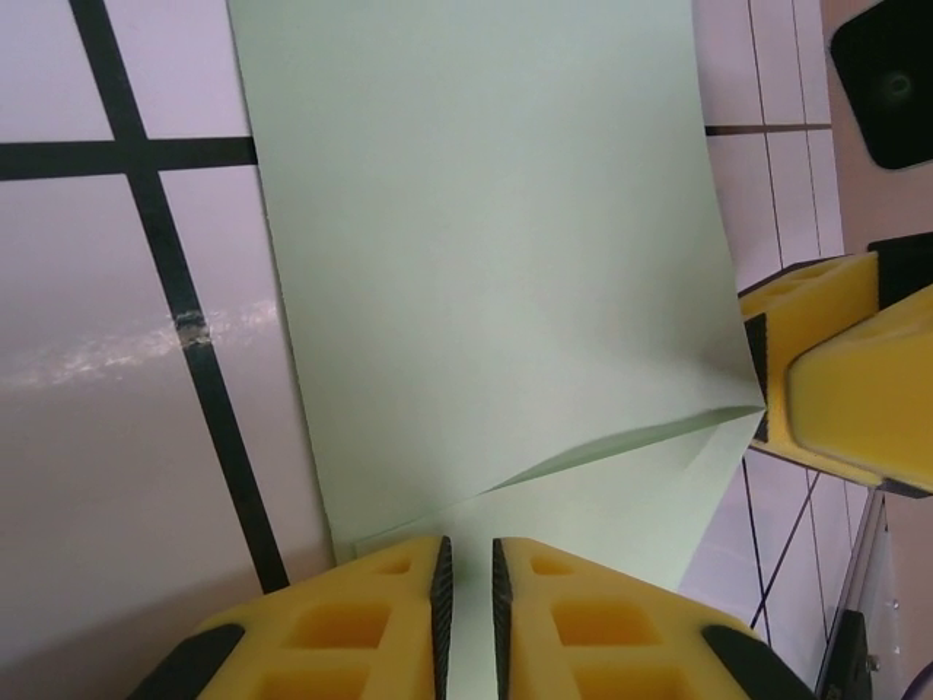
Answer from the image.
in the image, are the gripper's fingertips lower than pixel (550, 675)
no

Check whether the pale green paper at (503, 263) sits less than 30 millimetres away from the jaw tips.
no

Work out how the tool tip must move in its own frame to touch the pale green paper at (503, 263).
right by 7 millimetres; up by 35 millimetres; forward by 49 millimetres

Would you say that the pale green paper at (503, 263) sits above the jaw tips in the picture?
yes

